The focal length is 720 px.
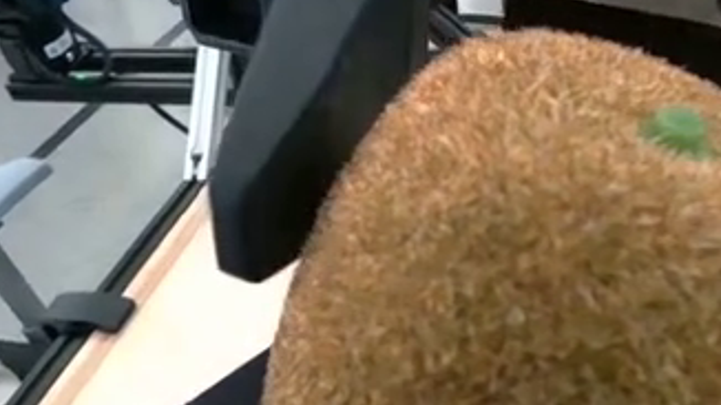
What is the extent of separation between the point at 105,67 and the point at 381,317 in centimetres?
73.5

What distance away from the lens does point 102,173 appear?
7.331 ft

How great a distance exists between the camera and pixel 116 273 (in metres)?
0.502

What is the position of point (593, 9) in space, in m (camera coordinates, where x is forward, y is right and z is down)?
(0.121, 0.040, -0.033)

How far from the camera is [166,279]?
1.601 ft

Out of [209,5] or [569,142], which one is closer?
[569,142]

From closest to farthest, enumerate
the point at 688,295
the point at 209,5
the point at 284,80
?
the point at 688,295
the point at 284,80
the point at 209,5

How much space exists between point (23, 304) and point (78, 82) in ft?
0.984

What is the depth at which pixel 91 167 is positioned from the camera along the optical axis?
2.269 meters

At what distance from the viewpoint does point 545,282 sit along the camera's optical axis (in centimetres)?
5.2

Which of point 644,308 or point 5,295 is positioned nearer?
point 644,308

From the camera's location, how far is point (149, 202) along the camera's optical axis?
204.8 centimetres

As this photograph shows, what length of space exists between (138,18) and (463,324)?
319.0 centimetres

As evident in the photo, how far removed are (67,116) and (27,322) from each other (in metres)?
1.842

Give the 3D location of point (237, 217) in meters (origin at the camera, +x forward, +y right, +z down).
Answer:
(0.064, -0.011, 0.001)

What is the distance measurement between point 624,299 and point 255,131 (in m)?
0.036

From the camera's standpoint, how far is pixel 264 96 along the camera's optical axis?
0.070m

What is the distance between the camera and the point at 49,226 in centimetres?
205.4

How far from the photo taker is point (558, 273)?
0.052m

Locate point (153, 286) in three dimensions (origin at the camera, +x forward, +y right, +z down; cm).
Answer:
(48.5, -13.6, 5.6)

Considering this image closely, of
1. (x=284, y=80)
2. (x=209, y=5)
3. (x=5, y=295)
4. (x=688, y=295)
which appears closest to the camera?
(x=688, y=295)

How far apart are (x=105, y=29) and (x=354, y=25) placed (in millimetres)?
3178
